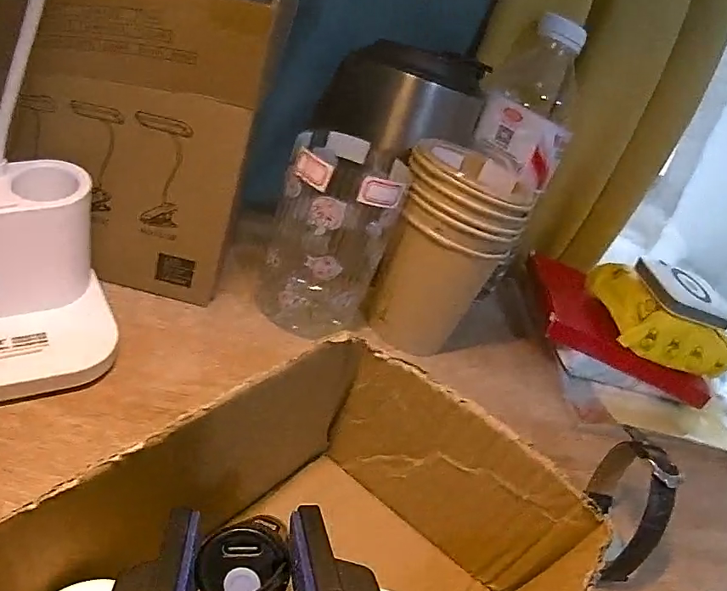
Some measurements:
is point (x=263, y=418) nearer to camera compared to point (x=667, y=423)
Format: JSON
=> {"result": true}
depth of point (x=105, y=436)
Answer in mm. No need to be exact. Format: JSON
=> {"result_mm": 193}
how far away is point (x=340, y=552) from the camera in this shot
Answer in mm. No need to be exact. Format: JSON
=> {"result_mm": 185}
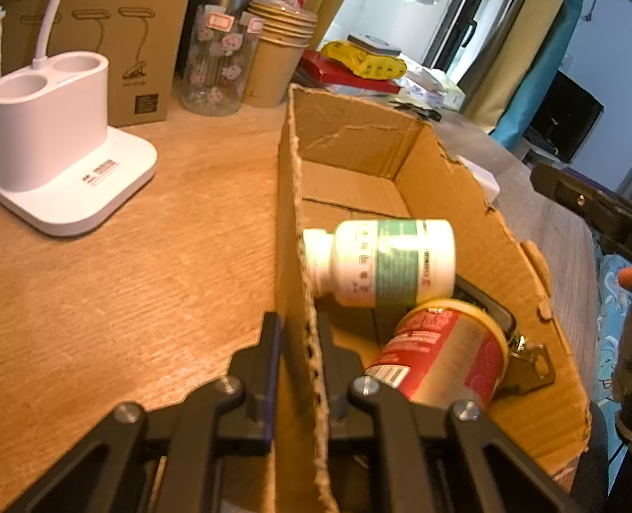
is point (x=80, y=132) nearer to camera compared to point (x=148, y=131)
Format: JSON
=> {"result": true}
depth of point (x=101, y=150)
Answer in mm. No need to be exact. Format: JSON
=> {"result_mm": 175}
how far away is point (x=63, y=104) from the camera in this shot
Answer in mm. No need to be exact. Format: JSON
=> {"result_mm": 126}
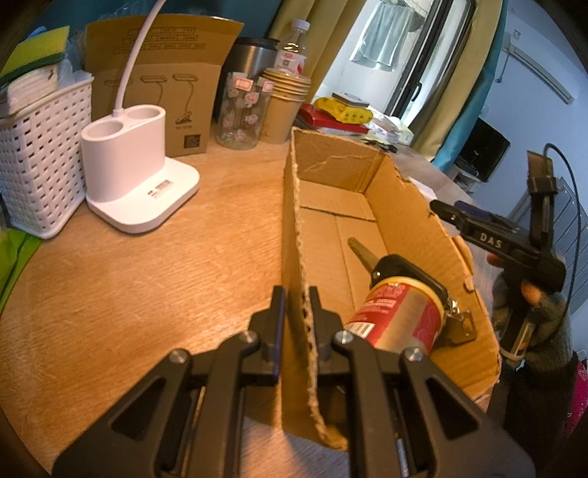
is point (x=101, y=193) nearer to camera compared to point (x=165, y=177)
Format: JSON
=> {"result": true}
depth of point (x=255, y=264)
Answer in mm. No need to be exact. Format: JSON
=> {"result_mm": 169}
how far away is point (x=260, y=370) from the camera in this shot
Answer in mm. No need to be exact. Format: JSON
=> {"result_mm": 66}
